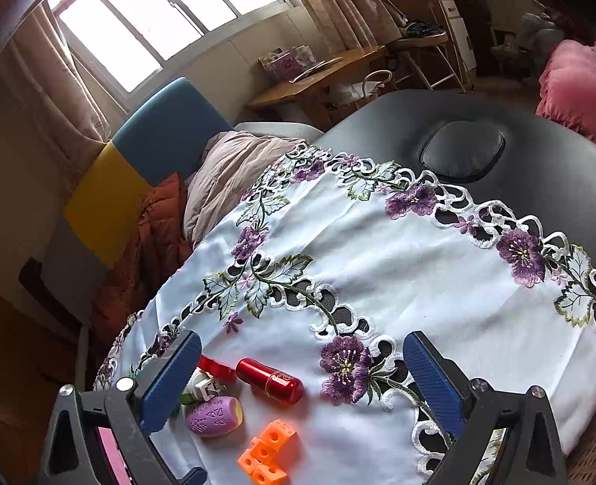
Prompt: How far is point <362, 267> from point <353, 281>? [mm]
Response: 18 mm.

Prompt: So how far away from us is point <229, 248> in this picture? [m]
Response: 0.374 m.

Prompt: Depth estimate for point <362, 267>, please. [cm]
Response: 23.3 cm.

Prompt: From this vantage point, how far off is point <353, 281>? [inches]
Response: 9.0 in.

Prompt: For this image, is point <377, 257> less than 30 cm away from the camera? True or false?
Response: True.

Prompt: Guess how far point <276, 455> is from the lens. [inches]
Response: 5.5 in.

